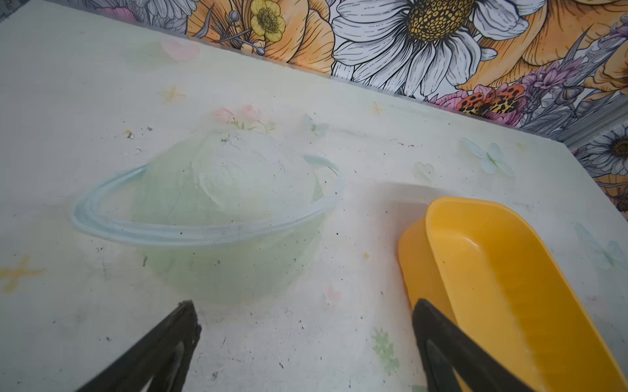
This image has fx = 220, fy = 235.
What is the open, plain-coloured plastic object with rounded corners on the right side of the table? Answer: A yellow plastic bin
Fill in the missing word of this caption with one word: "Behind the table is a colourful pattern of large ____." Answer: Flowers
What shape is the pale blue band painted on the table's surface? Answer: It is a long, curved oval ring, like the ring around a planet.
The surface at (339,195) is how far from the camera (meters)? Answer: 0.289 m
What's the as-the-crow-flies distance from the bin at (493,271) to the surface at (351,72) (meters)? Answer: 0.400 m
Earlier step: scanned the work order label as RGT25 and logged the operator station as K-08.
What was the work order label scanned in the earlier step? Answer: RGT25
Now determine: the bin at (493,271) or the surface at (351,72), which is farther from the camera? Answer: The surface at (351,72)
